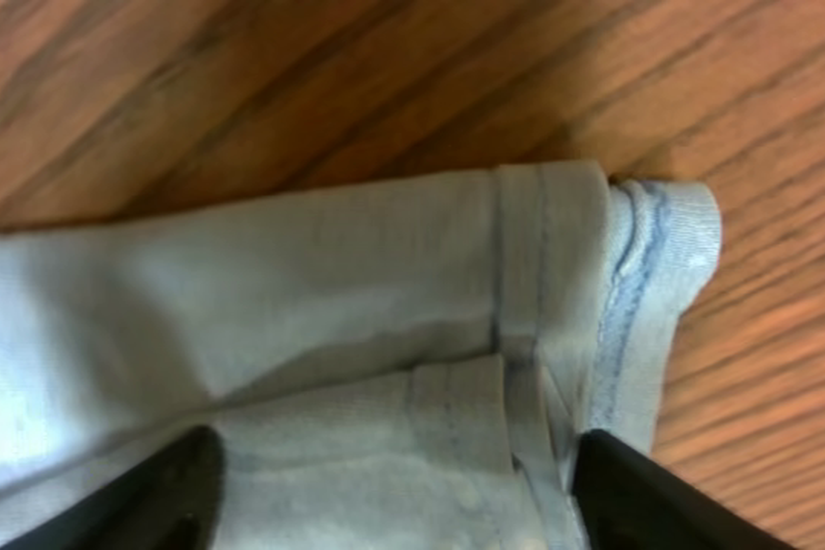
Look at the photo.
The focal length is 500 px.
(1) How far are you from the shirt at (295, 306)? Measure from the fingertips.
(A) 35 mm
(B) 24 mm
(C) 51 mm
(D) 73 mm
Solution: A
